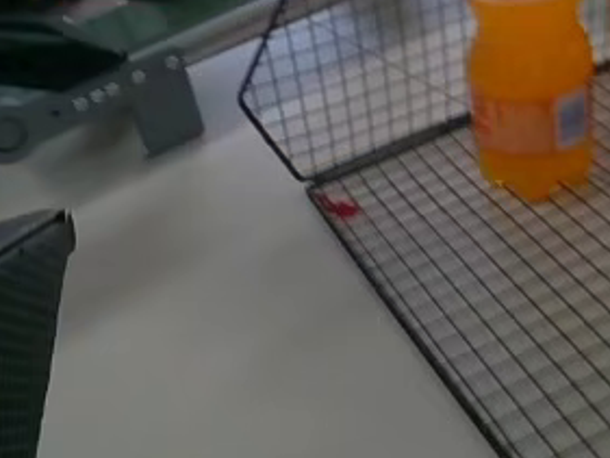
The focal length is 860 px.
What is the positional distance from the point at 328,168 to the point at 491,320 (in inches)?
6.01

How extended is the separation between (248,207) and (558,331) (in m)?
0.189

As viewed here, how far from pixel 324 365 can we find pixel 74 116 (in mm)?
246

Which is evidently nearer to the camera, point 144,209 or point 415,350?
point 415,350

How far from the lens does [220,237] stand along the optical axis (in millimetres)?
467

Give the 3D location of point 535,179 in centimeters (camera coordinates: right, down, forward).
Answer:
(11.8, -2.6, 44.1)

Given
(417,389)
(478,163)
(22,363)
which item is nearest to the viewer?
(22,363)

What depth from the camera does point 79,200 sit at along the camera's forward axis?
52.2 centimetres

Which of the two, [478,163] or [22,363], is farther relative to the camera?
[478,163]

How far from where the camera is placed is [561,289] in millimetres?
390

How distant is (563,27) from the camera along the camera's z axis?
39.9 cm

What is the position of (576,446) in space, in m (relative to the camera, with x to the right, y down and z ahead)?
(0.102, 0.081, 0.327)

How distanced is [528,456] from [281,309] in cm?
13.8

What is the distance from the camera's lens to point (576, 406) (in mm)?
341

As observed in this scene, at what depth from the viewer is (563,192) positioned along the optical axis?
1.443 feet

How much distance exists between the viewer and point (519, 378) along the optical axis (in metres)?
0.356

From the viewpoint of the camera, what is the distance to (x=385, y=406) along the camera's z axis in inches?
14.05

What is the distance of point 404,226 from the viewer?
0.444 m

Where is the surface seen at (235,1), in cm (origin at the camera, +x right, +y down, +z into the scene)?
(-4.7, -15.5, 57.0)

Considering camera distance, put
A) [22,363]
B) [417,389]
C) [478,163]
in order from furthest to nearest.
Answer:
[478,163] → [417,389] → [22,363]

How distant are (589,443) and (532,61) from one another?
7.13 inches

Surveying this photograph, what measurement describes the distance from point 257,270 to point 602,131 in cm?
20.6

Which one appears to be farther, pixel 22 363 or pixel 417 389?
pixel 417 389
